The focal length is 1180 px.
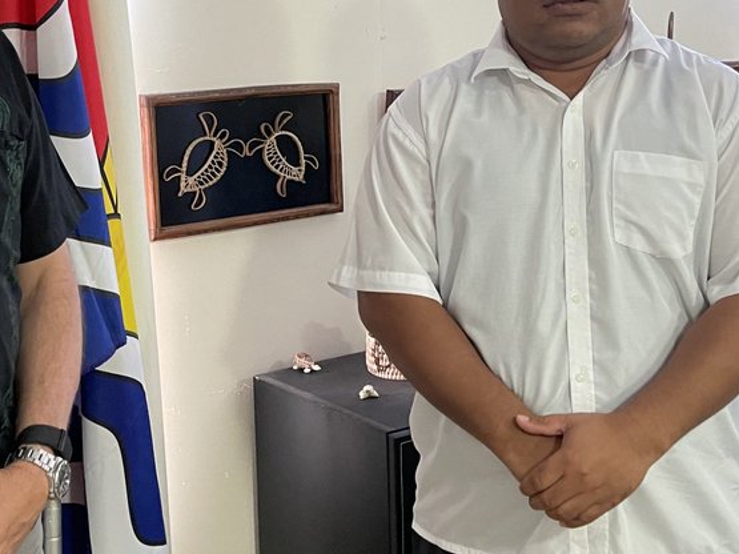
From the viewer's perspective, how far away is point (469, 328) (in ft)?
5.01

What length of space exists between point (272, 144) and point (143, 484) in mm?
680

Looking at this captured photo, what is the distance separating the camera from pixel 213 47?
2090 millimetres

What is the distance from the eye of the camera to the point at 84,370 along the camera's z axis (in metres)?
1.80

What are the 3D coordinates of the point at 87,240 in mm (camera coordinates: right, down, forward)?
(-425, -55, 1751)

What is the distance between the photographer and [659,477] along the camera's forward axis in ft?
4.93

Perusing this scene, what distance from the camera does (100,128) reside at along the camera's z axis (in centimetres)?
182

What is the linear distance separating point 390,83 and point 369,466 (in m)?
0.80

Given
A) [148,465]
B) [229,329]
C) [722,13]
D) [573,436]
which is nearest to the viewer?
[573,436]

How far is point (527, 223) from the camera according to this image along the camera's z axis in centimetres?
150

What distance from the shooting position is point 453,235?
1531mm

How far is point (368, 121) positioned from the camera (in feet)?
7.70

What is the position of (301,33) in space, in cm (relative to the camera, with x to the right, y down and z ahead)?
(-13, -46, 220)

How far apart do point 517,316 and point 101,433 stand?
702mm

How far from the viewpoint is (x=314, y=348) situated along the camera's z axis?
232 cm

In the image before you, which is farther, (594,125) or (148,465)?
(148,465)

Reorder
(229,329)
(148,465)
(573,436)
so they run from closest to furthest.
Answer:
(573,436) → (148,465) → (229,329)

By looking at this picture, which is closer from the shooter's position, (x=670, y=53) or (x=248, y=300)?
(x=670, y=53)

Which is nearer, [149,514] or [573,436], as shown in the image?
[573,436]

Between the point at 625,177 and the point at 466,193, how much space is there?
197 millimetres

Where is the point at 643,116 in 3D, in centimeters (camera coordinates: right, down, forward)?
(34, -20, 150)

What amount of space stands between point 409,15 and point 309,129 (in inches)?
13.3

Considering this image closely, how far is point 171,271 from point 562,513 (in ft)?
3.09
